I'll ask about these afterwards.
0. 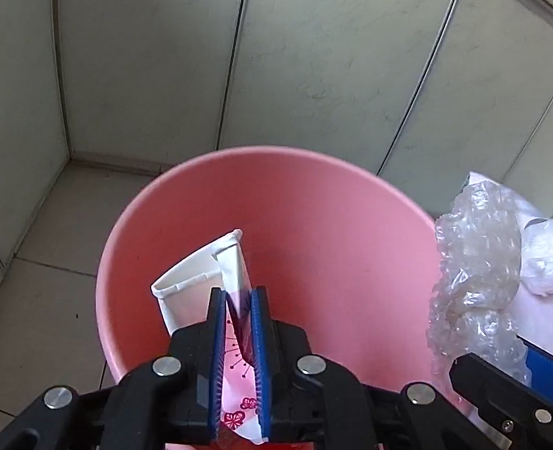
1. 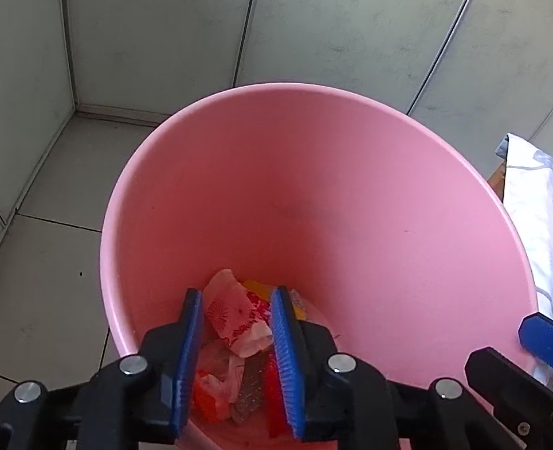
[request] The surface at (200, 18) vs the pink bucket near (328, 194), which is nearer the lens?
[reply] the pink bucket near (328, 194)
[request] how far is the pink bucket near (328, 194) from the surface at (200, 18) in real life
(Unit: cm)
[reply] 50.6 centimetres
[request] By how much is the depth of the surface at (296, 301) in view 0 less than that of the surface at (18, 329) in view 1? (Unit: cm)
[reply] 11.8 centimetres
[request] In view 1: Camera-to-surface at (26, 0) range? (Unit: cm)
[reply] 38.7 centimetres
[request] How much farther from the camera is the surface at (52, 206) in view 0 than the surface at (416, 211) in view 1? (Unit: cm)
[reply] 47.5 centimetres
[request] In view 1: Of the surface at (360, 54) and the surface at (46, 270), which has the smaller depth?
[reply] the surface at (46, 270)
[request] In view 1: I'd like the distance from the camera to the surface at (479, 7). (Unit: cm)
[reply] 50.5 centimetres
